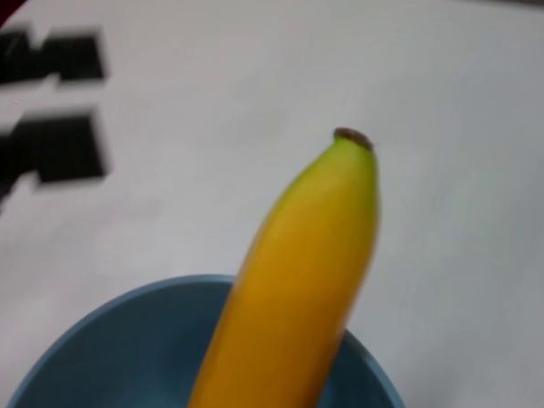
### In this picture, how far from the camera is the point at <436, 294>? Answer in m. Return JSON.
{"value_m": 0.317}

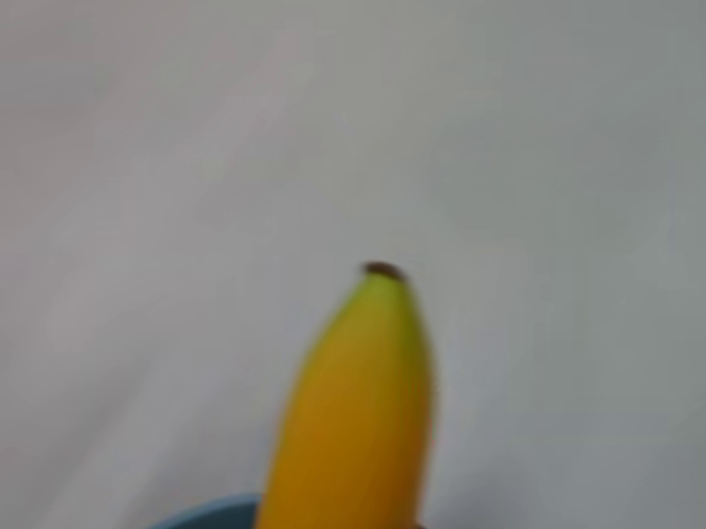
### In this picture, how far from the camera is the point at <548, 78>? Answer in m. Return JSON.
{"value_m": 0.379}

